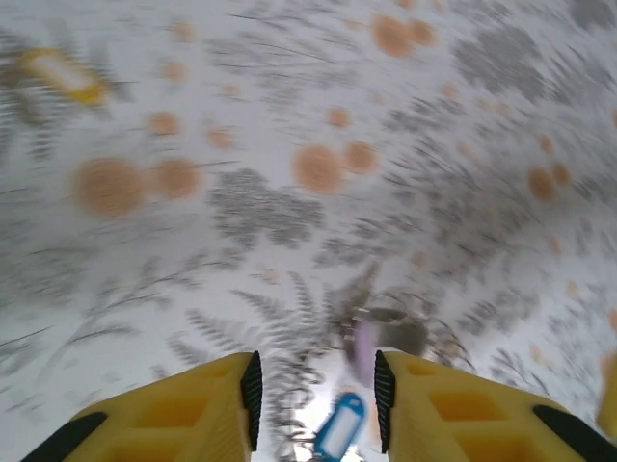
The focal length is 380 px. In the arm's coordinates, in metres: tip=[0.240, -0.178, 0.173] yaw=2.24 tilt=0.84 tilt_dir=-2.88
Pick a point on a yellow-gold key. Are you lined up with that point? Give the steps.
Yellow-gold key: pixel (64, 74)
Where the gripper would land, going straight down: (216, 356)
Error right in the picture ≈ -0.109 m
Error up in the picture ≈ 0.173 m
Picture right, in the arm's axes = (cos(yaw), sin(yaw)) = (cos(2.24), sin(2.24)) = (-0.620, 0.784)
Picture up, in the arm's axes = (-sin(yaw), cos(yaw)) = (-0.784, -0.620)
Move = error right * picture right + error up * picture up = -0.109 * (-0.620, 0.784) + 0.173 * (-0.784, -0.620) = (-0.068, -0.193) m
Target = tip + move = (0.240, -0.178) + (-0.068, -0.193) = (0.172, -0.371) m
Length of the move = sqrt((-0.068)^2 + (-0.193)^2) = 0.205 m
Lined up (within 0.02 m)? 0.205 >= 0.02, so no
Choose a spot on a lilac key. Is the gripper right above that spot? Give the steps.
Lilac key: pixel (364, 346)
Where the gripper would land, going straight down: (216, 356)
Error right in the picture ≈ 0.106 m
Error up in the picture ≈ 0.004 m
Picture right, in the arm's axes = (cos(yaw), sin(yaw)) = (cos(2.24), sin(2.24)) = (-0.620, 0.784)
Picture up, in the arm's axes = (-sin(yaw), cos(yaw)) = (-0.784, -0.620)
Move = error right * picture right + error up * picture up = 0.106 * (-0.620, 0.784) + 0.004 * (-0.784, -0.620) = (-0.069, 0.081) m
Target = tip + move = (0.240, -0.178) + (-0.069, 0.081) = (0.171, -0.097) m
Length of the move = sqrt((-0.069)^2 + 0.081^2) = 0.106 m
Lined up (within 0.02 m)? 0.106 >= 0.02, so no
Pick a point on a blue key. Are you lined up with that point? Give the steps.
Blue key: pixel (339, 426)
Where the gripper would land, going straight down: (216, 356)
Error right in the picture ≈ 0.084 m
Error up in the picture ≈ -0.047 m
Picture right, in the arm's axes = (cos(yaw), sin(yaw)) = (cos(2.24), sin(2.24)) = (-0.620, 0.784)
Picture up, in the arm's axes = (-sin(yaw), cos(yaw)) = (-0.784, -0.620)
Move = error right * picture right + error up * picture up = 0.084 * (-0.620, 0.784) + (-0.047) * (-0.784, -0.620) = (-0.015, 0.095) m
Target = tip + move = (0.240, -0.178) + (-0.015, 0.095) = (0.225, -0.083) m
Length of the move = sqrt((-0.015)^2 + 0.095^2) = 0.096 m
Lined up (within 0.02 m)? 0.096 >= 0.02, so no
